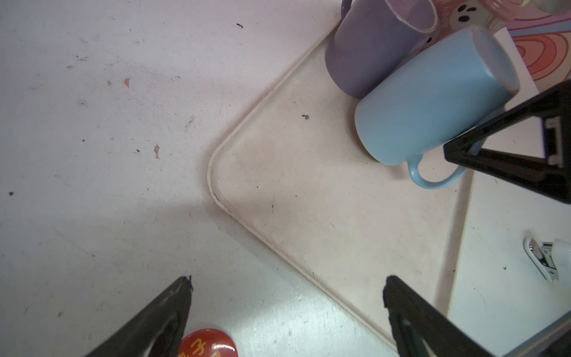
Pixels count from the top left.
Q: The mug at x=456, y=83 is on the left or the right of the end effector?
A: Should be right.
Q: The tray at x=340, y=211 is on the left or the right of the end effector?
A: Should be right.
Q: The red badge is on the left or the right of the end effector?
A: Should be left.
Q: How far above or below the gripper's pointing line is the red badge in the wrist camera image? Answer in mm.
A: I'd say 70 mm down.
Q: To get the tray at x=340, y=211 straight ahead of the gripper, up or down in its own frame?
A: You'd move down.
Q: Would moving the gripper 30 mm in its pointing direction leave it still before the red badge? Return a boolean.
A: false
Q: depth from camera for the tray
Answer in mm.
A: 203 mm from the camera.
